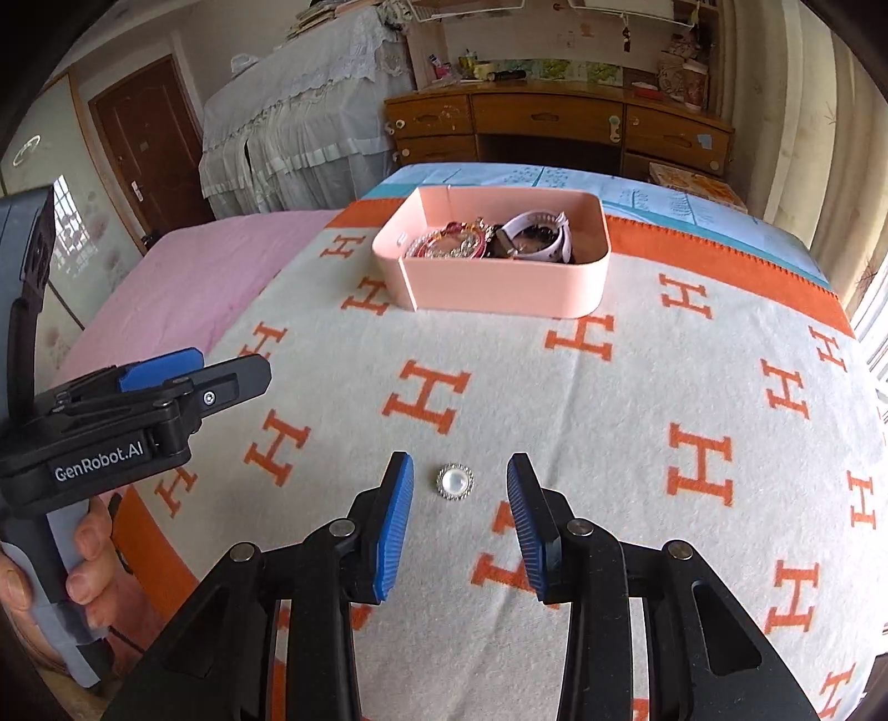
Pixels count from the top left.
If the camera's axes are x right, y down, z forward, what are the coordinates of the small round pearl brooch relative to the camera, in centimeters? (-0.2, 5.2, 17.4)
